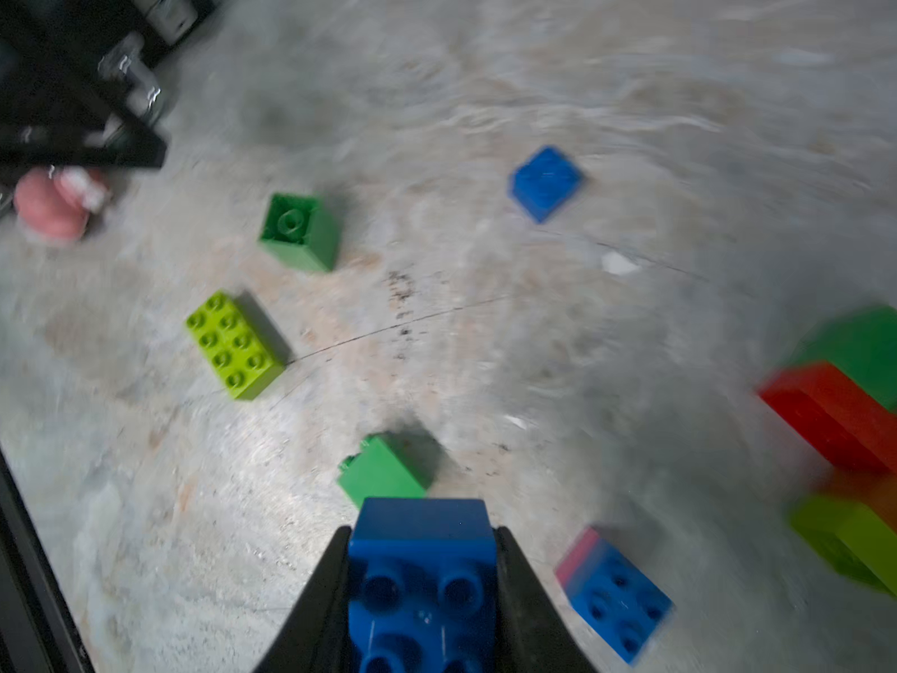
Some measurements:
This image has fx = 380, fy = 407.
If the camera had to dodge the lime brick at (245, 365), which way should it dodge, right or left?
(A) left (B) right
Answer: B
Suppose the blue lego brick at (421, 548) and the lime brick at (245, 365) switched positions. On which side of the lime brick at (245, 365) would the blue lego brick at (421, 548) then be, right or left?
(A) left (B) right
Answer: A
